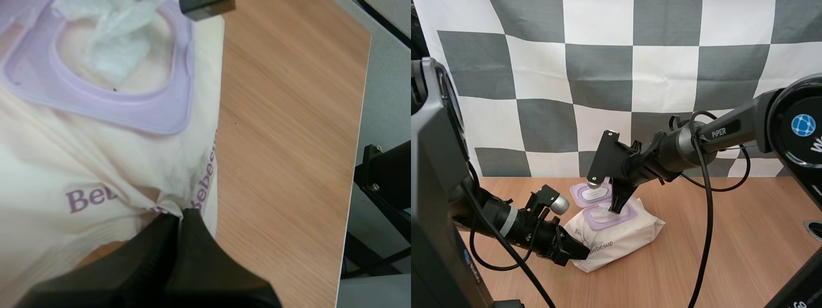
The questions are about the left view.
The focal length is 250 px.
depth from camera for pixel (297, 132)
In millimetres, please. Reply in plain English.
Pixel (297, 132) lies at roughly 272 millimetres from the camera.
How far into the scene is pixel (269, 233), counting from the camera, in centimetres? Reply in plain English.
In this image, the depth of pixel (269, 233) is roughly 19.6 centimetres.
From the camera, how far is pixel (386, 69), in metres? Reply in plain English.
The camera is separated from pixel (386, 69) by 0.656 metres.
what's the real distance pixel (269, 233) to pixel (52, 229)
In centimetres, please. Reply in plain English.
A string stretched from pixel (269, 233) to pixel (52, 229) would measure 14.7 centimetres.
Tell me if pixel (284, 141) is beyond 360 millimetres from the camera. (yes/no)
No
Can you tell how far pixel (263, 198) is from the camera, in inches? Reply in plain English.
In camera coordinates, pixel (263, 198) has a depth of 8.3 inches.
